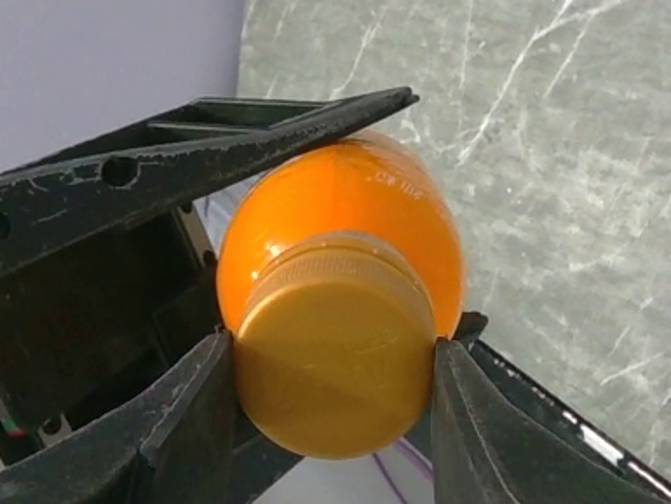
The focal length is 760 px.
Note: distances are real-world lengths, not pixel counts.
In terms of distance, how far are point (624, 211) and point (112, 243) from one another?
32.7 centimetres

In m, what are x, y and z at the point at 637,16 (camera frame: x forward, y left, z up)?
(0.413, -0.168, 0.131)

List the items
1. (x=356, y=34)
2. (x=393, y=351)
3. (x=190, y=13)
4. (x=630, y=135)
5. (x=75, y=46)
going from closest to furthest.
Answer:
(x=393, y=351), (x=630, y=135), (x=356, y=34), (x=75, y=46), (x=190, y=13)

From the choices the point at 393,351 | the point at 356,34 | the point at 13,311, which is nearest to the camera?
the point at 393,351

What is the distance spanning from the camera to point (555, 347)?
50.5 cm

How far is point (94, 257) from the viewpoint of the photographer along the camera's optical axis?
211mm

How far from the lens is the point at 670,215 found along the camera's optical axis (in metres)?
0.420

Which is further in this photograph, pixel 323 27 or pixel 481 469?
pixel 323 27

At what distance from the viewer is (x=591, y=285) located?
0.471 meters

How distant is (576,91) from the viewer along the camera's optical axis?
0.454 m

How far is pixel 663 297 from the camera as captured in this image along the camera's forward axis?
0.434m

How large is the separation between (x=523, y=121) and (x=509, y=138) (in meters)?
0.016

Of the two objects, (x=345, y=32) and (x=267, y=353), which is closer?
(x=267, y=353)

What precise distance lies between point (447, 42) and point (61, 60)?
34.8 centimetres

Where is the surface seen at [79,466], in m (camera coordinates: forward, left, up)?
(0.083, 0.028, -0.023)

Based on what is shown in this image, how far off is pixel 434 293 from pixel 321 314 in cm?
4.3

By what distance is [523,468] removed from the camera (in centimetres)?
8.3

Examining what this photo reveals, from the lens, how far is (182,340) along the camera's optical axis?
0.745 feet

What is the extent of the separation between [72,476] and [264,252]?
0.314ft

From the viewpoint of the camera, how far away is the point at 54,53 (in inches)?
26.16

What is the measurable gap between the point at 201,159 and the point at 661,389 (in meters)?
0.356

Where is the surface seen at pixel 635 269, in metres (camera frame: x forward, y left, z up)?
(0.444, -0.179, -0.010)

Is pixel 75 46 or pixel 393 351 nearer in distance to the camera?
pixel 393 351
